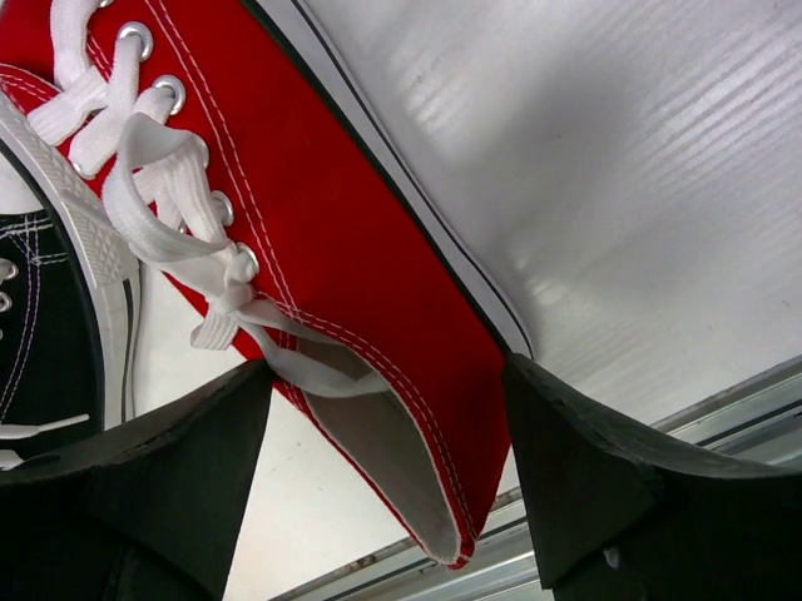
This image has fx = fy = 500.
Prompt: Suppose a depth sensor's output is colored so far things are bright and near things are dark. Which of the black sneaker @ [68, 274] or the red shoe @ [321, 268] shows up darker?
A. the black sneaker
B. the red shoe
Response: B.

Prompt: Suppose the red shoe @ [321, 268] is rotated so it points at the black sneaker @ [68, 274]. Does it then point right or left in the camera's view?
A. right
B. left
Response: B.

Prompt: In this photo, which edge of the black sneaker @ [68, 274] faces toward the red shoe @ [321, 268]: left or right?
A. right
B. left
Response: A.

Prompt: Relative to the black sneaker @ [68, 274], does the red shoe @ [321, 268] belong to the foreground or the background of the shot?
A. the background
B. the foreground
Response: B.

